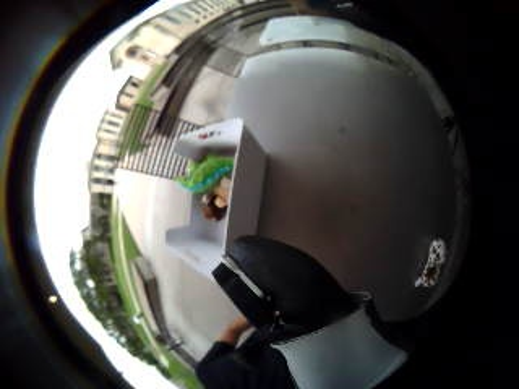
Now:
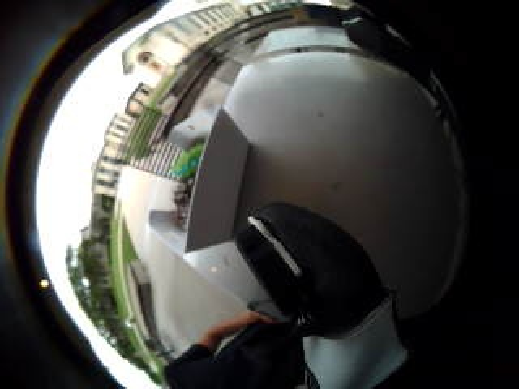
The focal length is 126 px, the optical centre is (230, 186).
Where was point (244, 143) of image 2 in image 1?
[256, 155]
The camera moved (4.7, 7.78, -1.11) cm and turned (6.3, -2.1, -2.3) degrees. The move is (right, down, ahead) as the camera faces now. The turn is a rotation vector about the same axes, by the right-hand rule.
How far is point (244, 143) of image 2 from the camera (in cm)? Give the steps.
Same point in image 1: (256, 155)
Lens distortion: small
With the camera's turn undone = (256, 155) rotated by (-6.3, 2.1, 2.3) degrees = (261, 170)
Parallax in y = 170 - 143 = 27 px
Pixels from centre = 170 - 186 = -16 px
Depth = (focal length * move down - pixels from centre * move ahead) / parallax = (126 * 7.78 - (-16) * (-1.11)) / 27 = (980.28 - 17.76) / 27 = 962.52 / 27 = 35.6 cm
